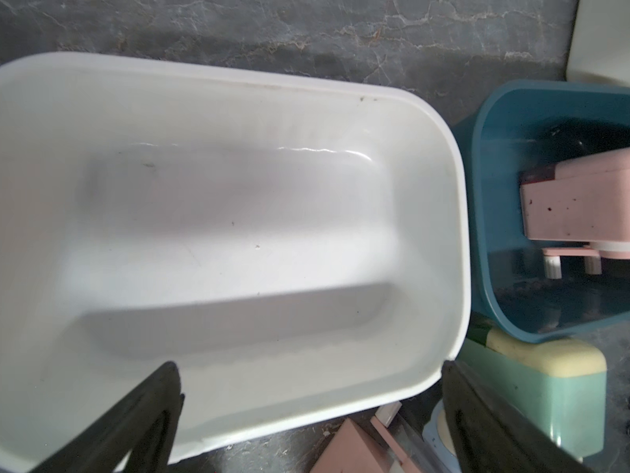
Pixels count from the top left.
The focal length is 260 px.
depth to the spot at (513, 235) = 26.1 cm.
distance from camera to the spot at (350, 428) = 19.8 cm.
distance from the spot at (513, 235) to the spot at (350, 428) = 22.1 cm.
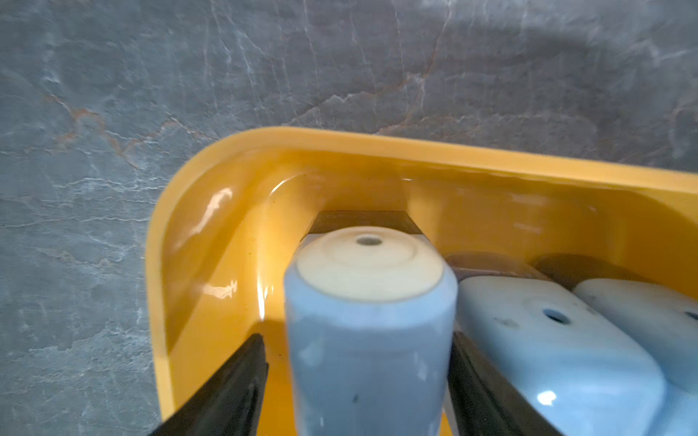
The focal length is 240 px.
depth to the spot at (226, 51) = 12.5 cm.
distance from camera to the spot at (489, 302) = 9.9 cm.
distance from the spot at (584, 251) to the spot at (489, 302) = 9.9 cm.
